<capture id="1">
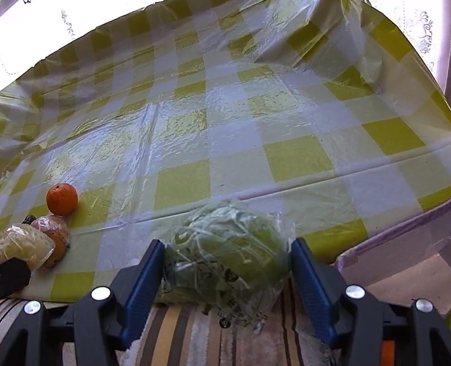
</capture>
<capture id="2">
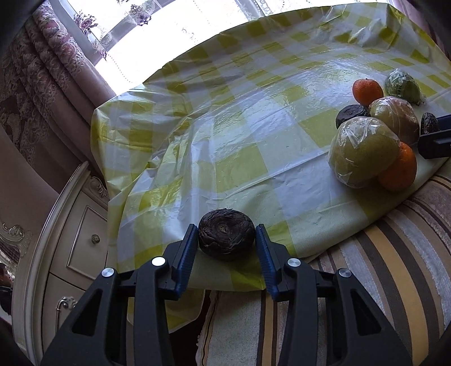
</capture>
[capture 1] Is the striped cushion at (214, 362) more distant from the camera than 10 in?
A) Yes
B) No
B
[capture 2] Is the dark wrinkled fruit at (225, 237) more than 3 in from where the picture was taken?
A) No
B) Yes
B
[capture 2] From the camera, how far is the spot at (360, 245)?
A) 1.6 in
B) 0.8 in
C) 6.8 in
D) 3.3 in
D
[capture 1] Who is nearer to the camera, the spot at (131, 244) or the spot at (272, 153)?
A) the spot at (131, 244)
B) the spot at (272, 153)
A
